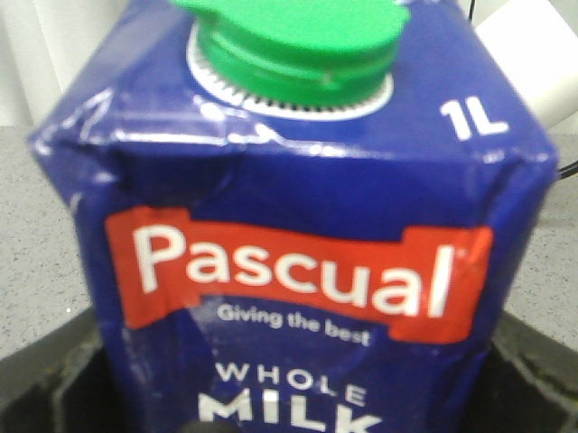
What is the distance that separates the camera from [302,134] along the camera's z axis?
5.4cm

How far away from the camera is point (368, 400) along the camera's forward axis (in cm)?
8.0

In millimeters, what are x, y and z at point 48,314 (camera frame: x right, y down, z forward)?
(-154, 75, 284)

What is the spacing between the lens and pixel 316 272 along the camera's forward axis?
0.204ft

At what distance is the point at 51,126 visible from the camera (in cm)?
5.4

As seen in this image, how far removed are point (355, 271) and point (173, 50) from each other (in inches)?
1.61

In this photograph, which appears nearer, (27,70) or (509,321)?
(509,321)

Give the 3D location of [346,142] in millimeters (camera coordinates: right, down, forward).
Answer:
(7, -7, 54)

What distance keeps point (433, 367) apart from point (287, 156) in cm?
4.3

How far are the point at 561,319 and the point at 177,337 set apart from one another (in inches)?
11.14

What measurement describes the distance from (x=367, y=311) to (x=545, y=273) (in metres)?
0.300

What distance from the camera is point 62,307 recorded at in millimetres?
289

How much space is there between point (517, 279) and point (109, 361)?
29.9cm

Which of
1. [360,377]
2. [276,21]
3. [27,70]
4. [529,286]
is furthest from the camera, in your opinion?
[27,70]

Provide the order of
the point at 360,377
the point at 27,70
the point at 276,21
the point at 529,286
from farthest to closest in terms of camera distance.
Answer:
the point at 27,70, the point at 529,286, the point at 360,377, the point at 276,21

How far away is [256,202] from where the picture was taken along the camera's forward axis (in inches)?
2.23

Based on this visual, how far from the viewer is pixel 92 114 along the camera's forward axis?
0.055 m

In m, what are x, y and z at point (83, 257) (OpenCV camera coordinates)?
(-0.029, 0.008, 0.062)

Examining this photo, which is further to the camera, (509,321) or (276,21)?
(509,321)

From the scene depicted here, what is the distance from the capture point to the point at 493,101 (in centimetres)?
6.2

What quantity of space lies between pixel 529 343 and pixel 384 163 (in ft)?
0.143

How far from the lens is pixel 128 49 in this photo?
6.5 cm

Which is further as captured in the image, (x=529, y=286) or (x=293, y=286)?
(x=529, y=286)
